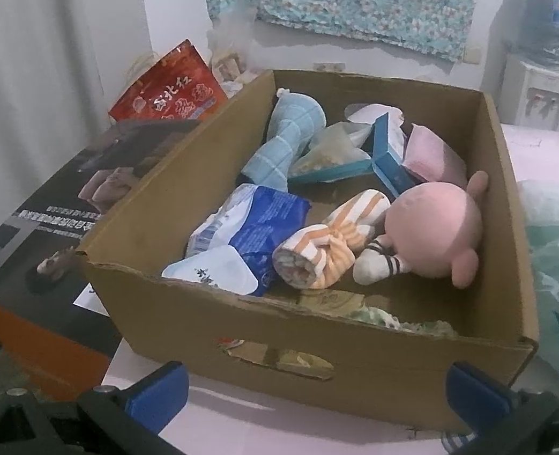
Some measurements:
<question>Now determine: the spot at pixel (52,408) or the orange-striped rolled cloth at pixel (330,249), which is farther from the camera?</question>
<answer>orange-striped rolled cloth at pixel (330,249)</answer>
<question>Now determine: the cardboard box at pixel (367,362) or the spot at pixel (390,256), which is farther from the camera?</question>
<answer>spot at pixel (390,256)</answer>
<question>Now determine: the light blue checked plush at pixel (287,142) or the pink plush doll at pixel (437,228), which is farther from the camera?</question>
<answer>light blue checked plush</answer>
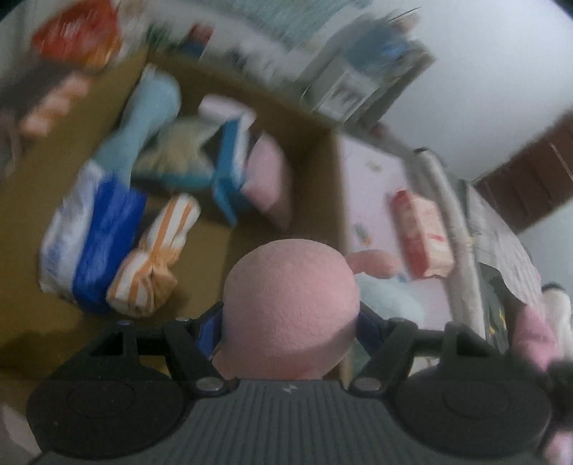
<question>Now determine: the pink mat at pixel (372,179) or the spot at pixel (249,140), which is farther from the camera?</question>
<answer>pink mat at pixel (372,179)</answer>
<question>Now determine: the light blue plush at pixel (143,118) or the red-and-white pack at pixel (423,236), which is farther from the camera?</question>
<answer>red-and-white pack</answer>
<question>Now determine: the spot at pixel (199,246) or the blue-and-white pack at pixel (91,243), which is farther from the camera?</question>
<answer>spot at pixel (199,246)</answer>
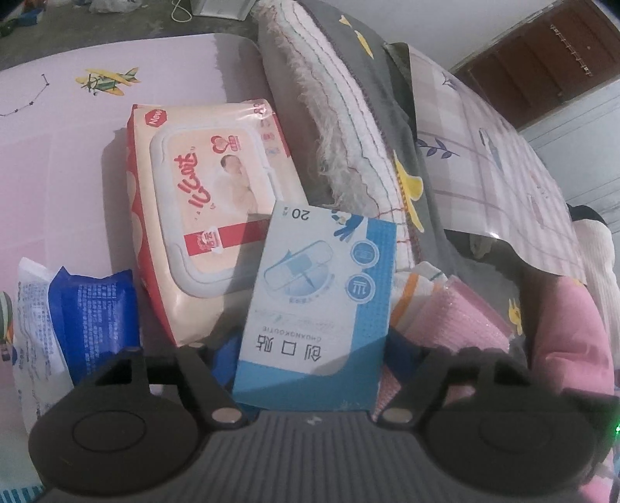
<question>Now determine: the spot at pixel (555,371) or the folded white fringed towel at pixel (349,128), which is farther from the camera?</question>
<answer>spot at pixel (555,371)</answer>
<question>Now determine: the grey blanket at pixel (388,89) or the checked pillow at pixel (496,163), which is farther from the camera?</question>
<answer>checked pillow</answer>
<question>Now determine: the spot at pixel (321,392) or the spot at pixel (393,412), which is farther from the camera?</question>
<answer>spot at pixel (321,392)</answer>
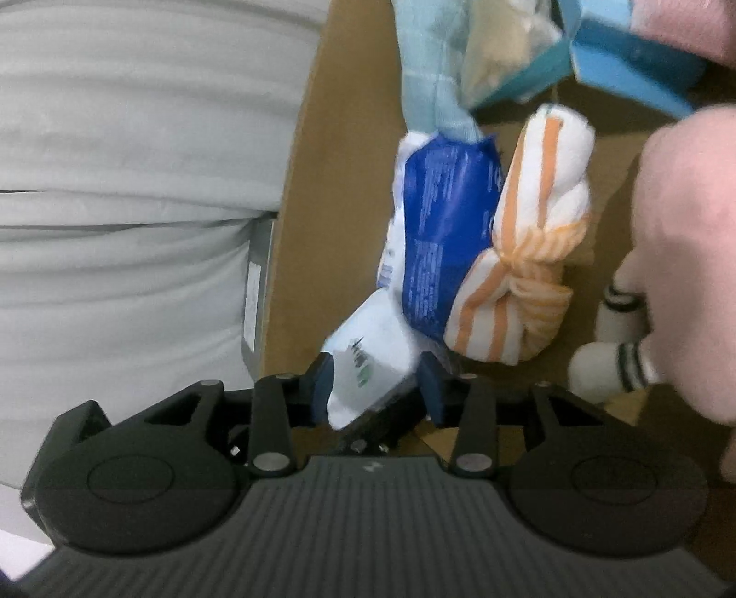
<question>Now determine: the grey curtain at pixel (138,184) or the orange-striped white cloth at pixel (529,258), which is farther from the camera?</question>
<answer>grey curtain</answer>
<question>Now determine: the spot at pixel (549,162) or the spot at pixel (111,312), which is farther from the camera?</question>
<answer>spot at pixel (111,312)</answer>
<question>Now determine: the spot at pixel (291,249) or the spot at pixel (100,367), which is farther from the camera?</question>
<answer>spot at pixel (100,367)</answer>
